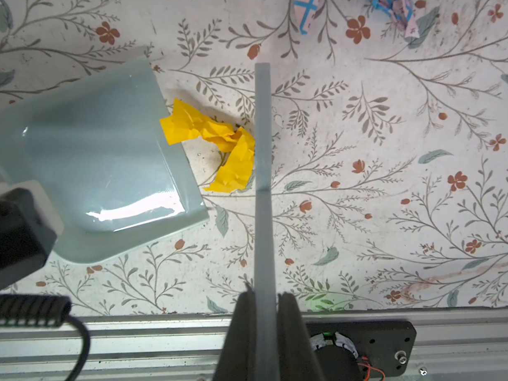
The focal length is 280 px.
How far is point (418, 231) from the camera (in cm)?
27.2
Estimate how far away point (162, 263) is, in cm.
25.6
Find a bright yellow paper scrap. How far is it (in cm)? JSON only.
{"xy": [186, 125], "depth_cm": 20.9}
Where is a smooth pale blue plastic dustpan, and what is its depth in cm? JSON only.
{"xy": [81, 138], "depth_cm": 21.2}
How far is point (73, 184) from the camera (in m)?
0.22
